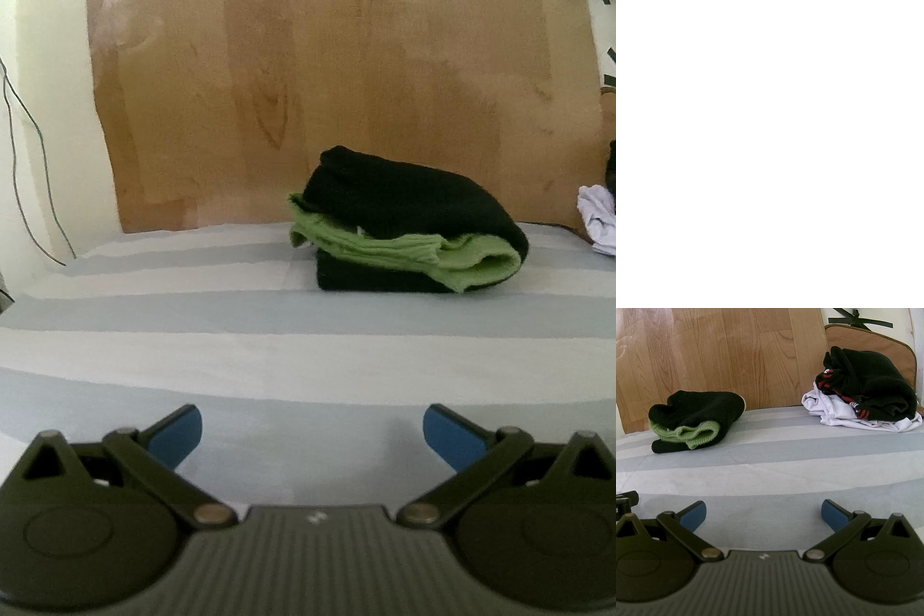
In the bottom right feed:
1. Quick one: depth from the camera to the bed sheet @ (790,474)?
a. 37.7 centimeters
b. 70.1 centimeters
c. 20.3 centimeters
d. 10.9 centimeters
c.
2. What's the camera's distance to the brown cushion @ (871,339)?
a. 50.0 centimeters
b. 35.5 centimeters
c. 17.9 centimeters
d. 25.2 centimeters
b.
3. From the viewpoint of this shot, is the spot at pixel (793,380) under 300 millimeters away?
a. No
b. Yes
a.
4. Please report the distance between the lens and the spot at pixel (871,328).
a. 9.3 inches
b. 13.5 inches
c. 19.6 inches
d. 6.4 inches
b.
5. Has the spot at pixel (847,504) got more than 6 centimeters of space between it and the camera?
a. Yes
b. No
a.
